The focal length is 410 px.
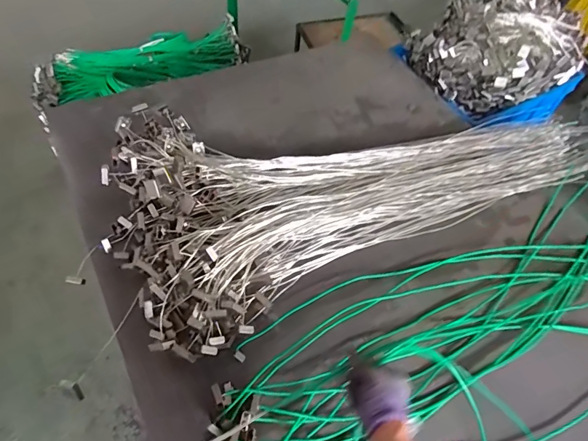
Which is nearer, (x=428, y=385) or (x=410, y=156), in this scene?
(x=428, y=385)

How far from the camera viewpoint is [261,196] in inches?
33.46

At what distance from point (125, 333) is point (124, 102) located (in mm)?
610

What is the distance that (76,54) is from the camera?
4.806ft

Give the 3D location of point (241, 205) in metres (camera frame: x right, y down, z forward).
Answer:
(-0.108, -0.030, 0.835)

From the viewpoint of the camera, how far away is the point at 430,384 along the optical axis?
0.69 m

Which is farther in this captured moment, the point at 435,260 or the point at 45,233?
the point at 45,233

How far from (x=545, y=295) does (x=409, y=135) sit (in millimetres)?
494

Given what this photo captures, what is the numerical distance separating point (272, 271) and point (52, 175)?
4.529 ft

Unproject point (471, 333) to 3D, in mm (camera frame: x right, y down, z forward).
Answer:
(326, 208, 750)

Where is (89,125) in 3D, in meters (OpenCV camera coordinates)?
(-0.508, -0.235, 1.012)

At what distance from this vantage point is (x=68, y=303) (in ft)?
4.80

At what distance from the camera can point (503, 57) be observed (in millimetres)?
1195

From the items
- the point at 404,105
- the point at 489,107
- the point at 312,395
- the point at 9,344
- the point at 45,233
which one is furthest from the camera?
the point at 45,233

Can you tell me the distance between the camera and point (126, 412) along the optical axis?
1.28 m

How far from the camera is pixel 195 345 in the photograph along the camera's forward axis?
2.116 ft

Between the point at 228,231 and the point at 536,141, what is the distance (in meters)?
0.87

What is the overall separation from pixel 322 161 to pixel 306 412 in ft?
1.69

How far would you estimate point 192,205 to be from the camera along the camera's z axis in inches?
31.09

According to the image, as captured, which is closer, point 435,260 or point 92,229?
point 435,260

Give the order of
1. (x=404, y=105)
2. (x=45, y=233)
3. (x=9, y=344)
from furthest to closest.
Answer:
(x=45, y=233) > (x=9, y=344) > (x=404, y=105)

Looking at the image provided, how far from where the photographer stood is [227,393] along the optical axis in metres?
0.63

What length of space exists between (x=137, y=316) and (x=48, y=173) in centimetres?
128.0
